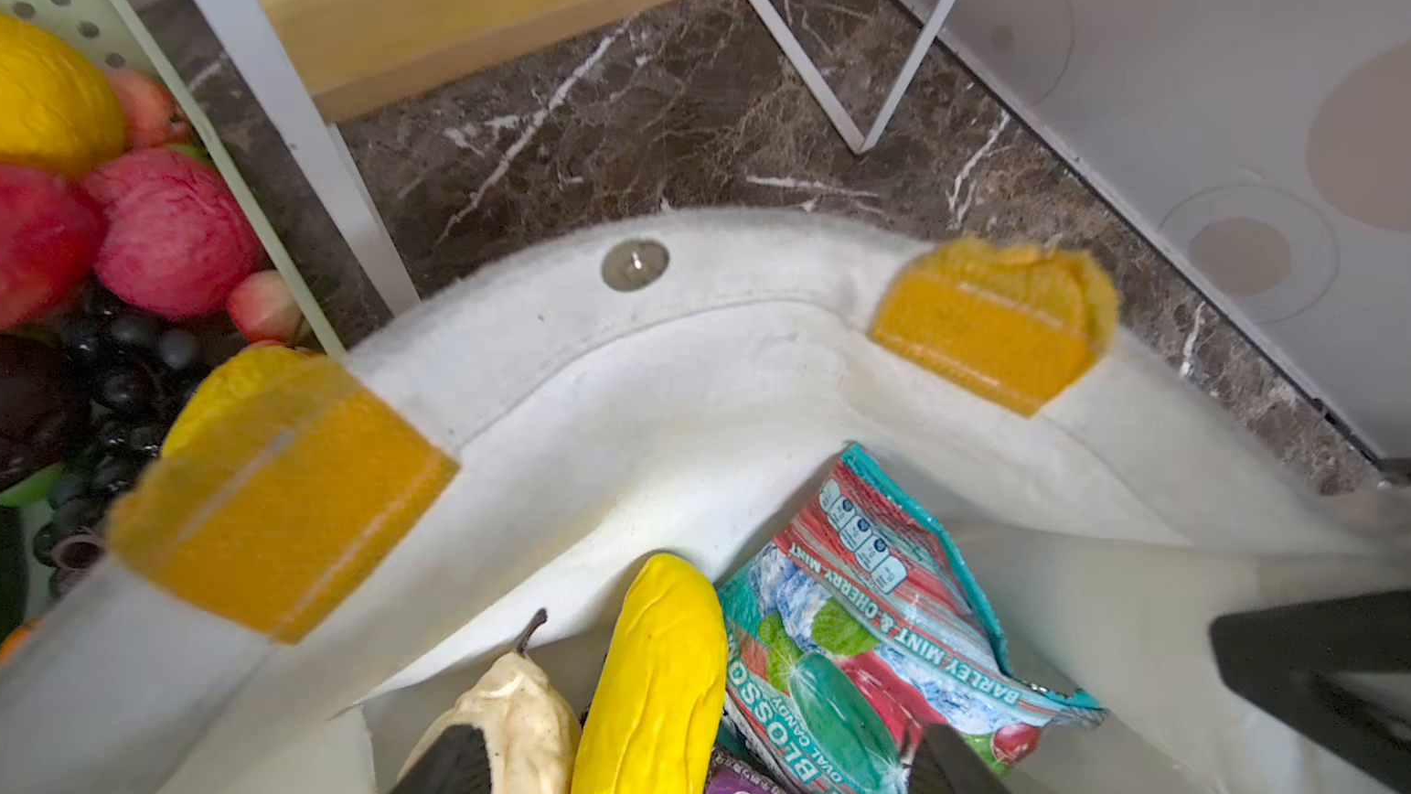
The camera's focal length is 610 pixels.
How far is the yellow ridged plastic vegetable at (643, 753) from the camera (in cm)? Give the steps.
True span ~ 4.7 cm
Edge pixels: (580, 739), (708, 769)
Span in the image = sqrt((708 - 580)**2 + (769 - 739)**2) = 131 px
Distance from the camera = focal length * true span / span in the image = 610 * 4.7 / 131 = 21.9 cm
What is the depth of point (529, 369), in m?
0.122
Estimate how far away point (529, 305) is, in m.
0.113
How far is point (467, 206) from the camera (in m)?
0.348
